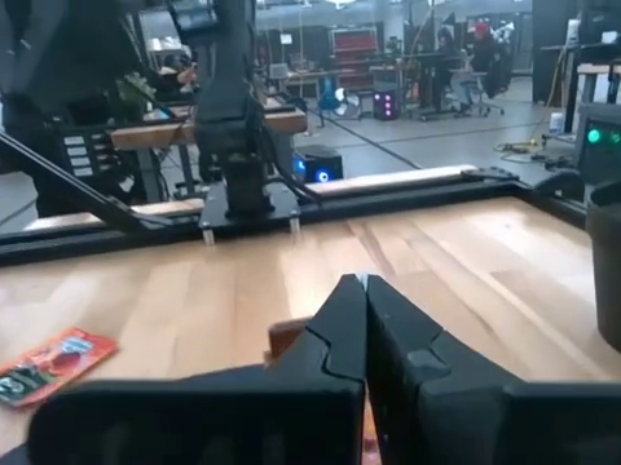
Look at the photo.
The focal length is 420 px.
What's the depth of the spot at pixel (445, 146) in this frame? around 4.026 meters
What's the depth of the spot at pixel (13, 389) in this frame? around 0.294 meters
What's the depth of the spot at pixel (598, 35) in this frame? around 3.374 meters
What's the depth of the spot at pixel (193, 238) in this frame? around 0.534 meters
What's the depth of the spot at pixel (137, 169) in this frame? around 1.789 meters
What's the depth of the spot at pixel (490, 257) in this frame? around 0.416 meters
